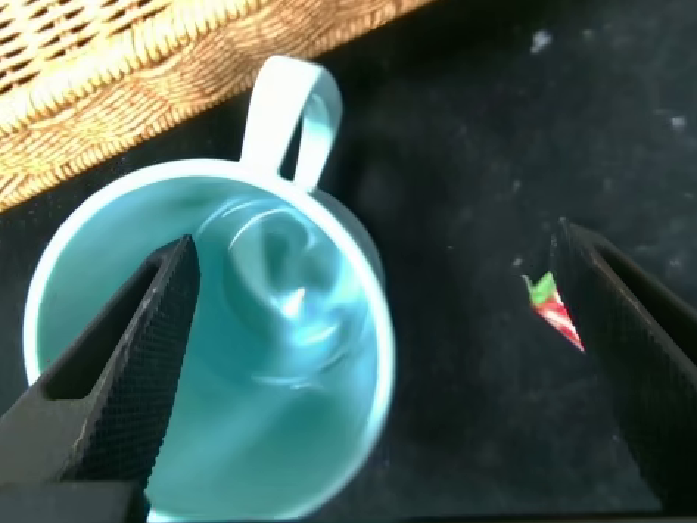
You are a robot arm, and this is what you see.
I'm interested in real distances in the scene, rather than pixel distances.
(1) how far the point at (242, 233) from the point at (423, 302)
A rough figure will do.
Solution: 3 inches
(2) what depth is the point at (423, 302) at
A rough figure will do.
Solution: 7 inches
(3) how far away is the point at (242, 233) from the camera in this shot
A rough figure will do.
Solution: 7 inches
(4) Camera distance of the point at (512, 170)? A rough figure will do.
Solution: 7 inches
(5) need distance the point at (671, 112) to the point at (512, 170)
A rough figure will do.
Solution: 2 inches
(6) Estimate, in the real 3D scene, the distance from the point at (193, 90) to the point at (467, 24). A rough figure will do.
Solution: 4 inches
